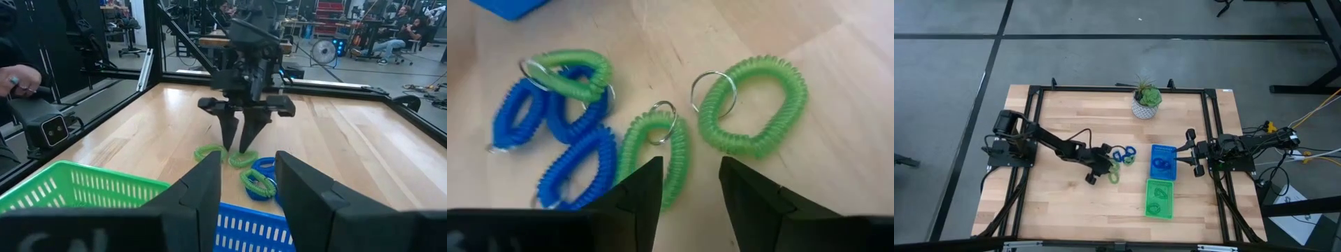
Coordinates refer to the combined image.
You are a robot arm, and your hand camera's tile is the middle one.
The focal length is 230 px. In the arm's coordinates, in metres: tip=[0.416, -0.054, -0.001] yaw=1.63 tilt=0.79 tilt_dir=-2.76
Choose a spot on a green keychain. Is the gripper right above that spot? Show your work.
Green keychain: pixel (679, 155)
Going straight down, the gripper lands at: (695, 170)
Error right in the picture ≈ -0.008 m
Error up in the picture ≈ 0.007 m
Picture right, in the arm's axes = (cos(yaw), sin(yaw)) = (cos(1.63), sin(1.63)) = (-0.059, 0.998)
Picture up, in the arm's axes = (-sin(yaw), cos(yaw)) = (-0.998, -0.059)
Move = error right · picture right + error up · picture up = -0.008 · (-0.059, 0.998) + 0.007 · (-0.998, -0.059) = (-0.007, -0.008) m
New position = tip + move = (0.416, -0.054) + (-0.007, -0.008) = (0.409, -0.062) m
Distance to move = √((-0.007)² + (-0.008)²) = 0.011 m
Lined up (within 0.02 m)? 0.011 < 0.02, so yes
